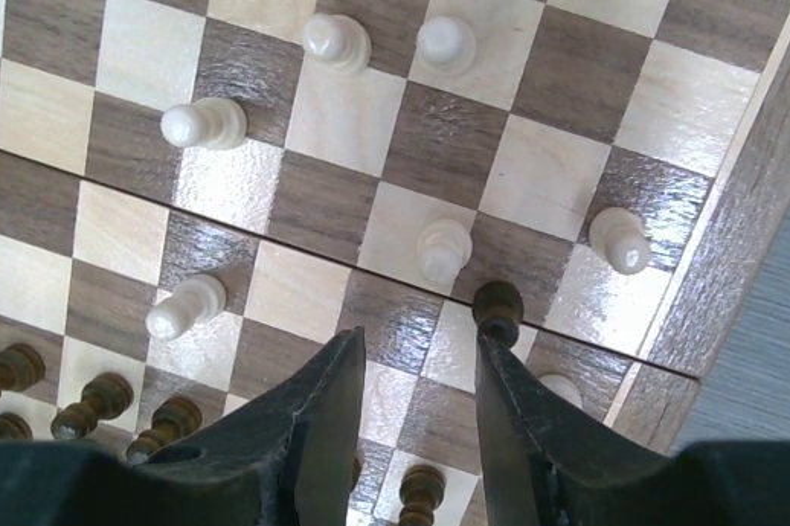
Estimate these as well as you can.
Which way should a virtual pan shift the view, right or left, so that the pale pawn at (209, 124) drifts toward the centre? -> left
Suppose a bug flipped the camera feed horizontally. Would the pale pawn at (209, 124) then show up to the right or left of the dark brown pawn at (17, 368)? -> left
